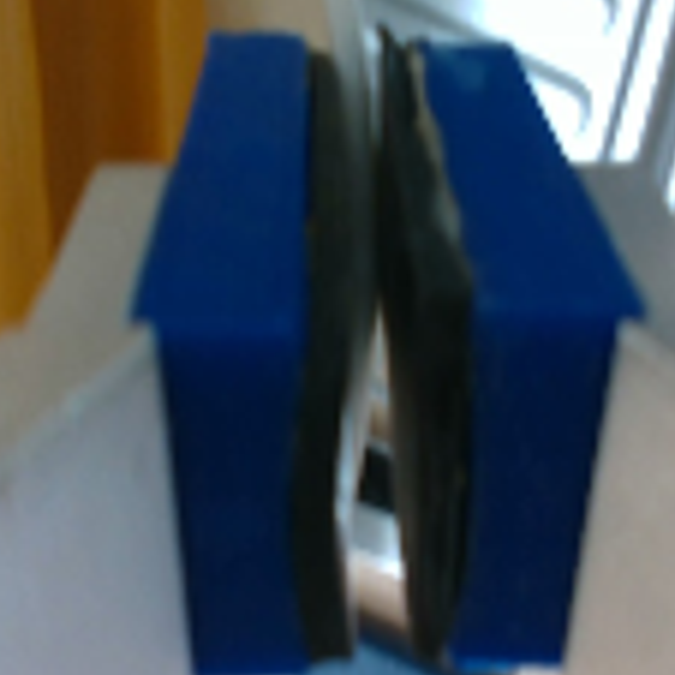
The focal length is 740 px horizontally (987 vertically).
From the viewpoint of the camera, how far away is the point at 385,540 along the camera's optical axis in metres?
0.304

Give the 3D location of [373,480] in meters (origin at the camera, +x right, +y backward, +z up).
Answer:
(0.014, -0.298, -0.043)

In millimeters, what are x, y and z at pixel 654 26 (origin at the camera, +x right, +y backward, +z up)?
(124, -291, 91)

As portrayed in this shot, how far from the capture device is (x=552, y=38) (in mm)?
296

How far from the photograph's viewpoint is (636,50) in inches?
11.75

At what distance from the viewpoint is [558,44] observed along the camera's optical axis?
0.972 feet

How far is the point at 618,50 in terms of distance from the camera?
0.299 m

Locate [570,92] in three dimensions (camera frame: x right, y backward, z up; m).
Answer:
(0.094, -0.300, 0.074)

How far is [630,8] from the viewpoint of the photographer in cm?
28.8

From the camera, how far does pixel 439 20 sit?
0.953ft

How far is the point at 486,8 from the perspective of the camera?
0.290 meters

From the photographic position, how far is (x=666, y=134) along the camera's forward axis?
311 millimetres
